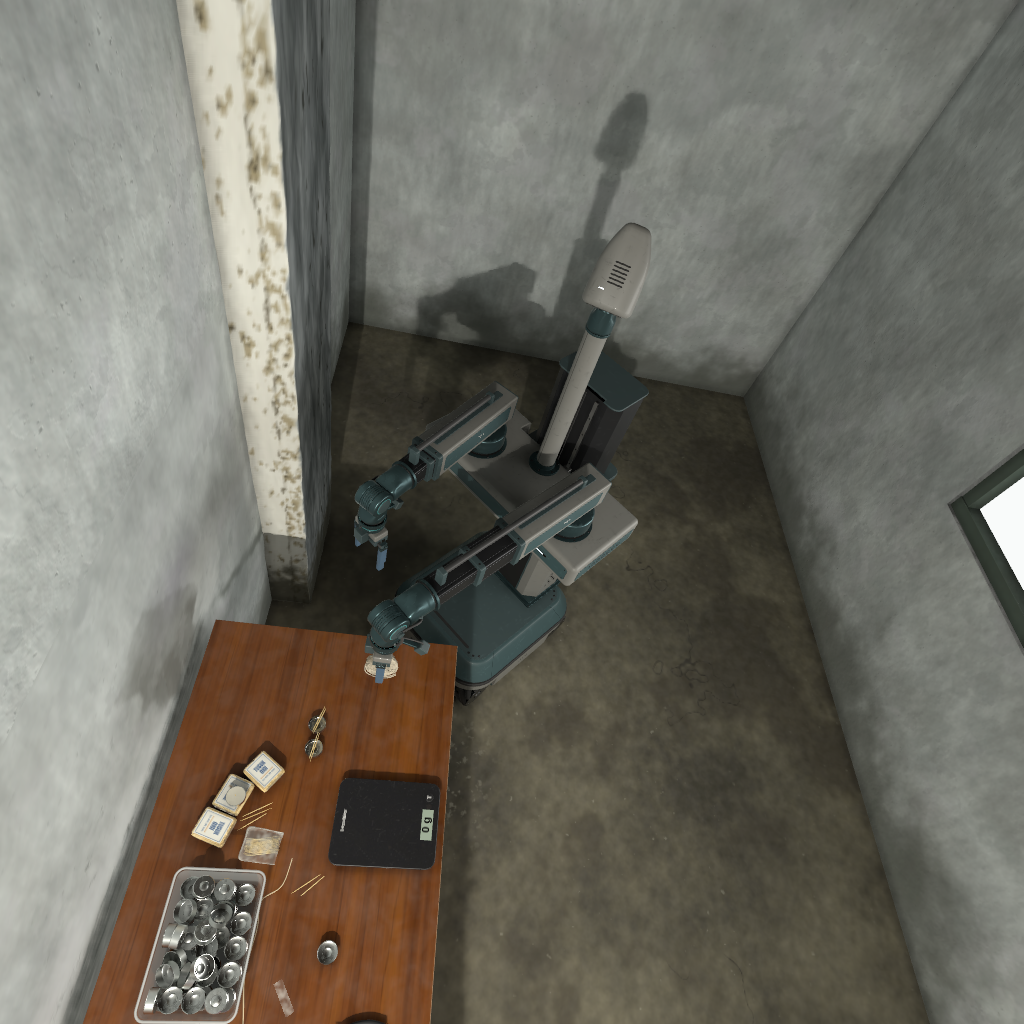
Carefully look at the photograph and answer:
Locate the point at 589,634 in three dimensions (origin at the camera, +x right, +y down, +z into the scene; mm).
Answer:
(319, 504, 2606)

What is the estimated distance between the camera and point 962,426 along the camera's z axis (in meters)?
2.247

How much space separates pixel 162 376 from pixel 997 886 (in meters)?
2.583

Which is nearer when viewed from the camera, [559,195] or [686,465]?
[559,195]

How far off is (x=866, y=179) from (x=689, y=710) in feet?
7.927

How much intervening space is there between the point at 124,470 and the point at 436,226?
7.787ft

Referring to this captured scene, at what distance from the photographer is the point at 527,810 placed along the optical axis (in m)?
2.150

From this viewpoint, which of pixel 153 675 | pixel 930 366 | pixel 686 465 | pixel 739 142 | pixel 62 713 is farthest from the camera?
pixel 686 465

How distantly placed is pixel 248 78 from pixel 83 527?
2.462 ft

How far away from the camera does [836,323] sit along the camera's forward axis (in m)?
3.031

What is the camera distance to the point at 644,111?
257.8cm

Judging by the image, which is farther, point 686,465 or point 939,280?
point 686,465

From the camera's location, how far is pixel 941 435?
2.331 meters

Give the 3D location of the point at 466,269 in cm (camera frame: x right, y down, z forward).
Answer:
(-22.7, -120.8, 315.6)

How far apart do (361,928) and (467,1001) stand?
0.824 metres

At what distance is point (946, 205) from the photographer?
2.467m

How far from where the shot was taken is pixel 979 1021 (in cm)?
188.5

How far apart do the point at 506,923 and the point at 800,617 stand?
1.823 meters

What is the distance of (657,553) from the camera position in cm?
294.0

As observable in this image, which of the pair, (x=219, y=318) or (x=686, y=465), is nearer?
(x=219, y=318)

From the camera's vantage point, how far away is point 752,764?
242.9cm

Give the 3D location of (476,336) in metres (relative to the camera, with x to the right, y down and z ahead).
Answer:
(-0.195, -0.964, 3.479)

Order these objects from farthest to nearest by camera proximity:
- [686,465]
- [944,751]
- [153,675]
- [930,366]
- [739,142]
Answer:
[686,465], [739,142], [930,366], [944,751], [153,675]
